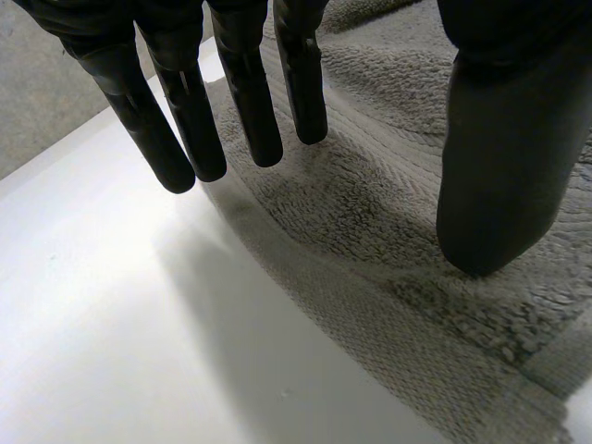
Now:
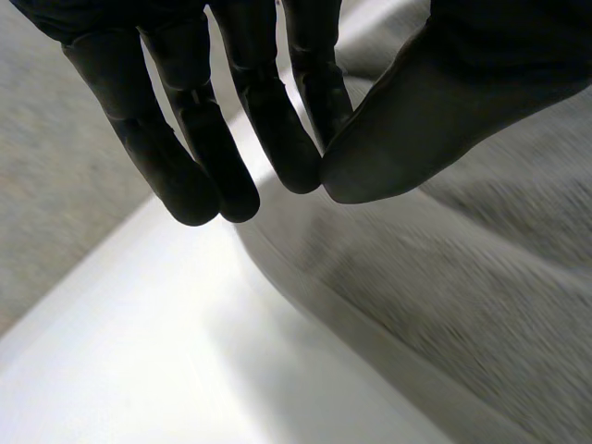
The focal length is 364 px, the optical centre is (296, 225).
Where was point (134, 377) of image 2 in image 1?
[64, 238]
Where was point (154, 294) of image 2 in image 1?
[101, 173]
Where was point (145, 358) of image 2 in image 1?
[78, 223]
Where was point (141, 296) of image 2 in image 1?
[89, 175]
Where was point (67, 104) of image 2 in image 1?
out of view
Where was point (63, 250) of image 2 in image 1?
[24, 134]
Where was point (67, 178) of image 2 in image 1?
[33, 57]
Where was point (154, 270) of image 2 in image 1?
[107, 154]
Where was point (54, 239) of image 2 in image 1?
[15, 121]
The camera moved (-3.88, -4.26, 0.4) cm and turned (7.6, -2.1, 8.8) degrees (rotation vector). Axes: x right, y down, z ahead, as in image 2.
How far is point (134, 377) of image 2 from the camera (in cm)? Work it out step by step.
In image 1: (64, 238)
Lens distortion: small
Without the rotation = (64, 238) rotated by (-7.6, 2.1, -8.8) degrees = (86, 320)
Shift in y = 320 - 377 = -57 px
Pixels from centre = 320 - 225 = 95 px
Depth = (focal length × move down - pixels from centre × move ahead) / shift = (364 × (-4.26) - 95 × 0.4) / (-57) = (-1550.64 - 38) / (-57) = -1588.64 / (-57) = 27.9 cm
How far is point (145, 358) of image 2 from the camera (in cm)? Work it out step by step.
In image 1: (78, 223)
Lens distortion: small
Without the rotation = (78, 223) rotated by (-7.6, 2.1, -8.8) degrees = (99, 303)
Shift in y = 303 - 358 = -55 px
Pixels from centre = 303 - 225 = 78 px
Depth = (focal length × move down - pixels from centre × move ahead) / shift = (364 × (-4.26) - 78 × 0.4) / (-55) = (-1550.64 - 31.2) / (-55) = -1581.84 / (-55) = 28.8 cm
